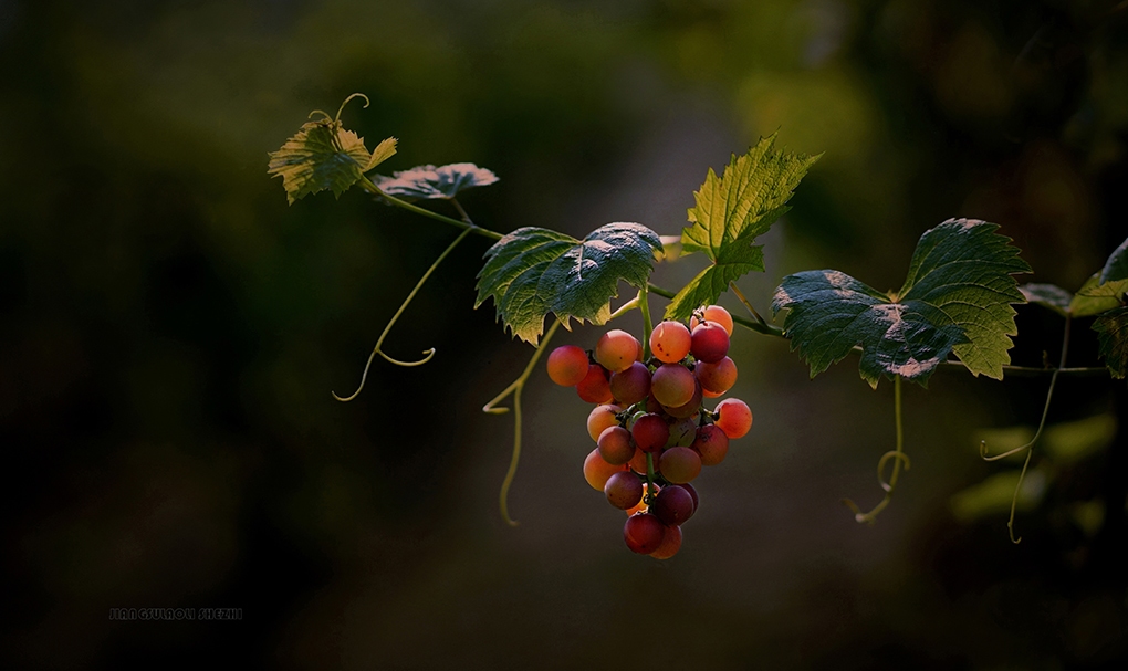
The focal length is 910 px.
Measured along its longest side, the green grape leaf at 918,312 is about 103 mm.
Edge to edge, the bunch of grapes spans 94 mm.
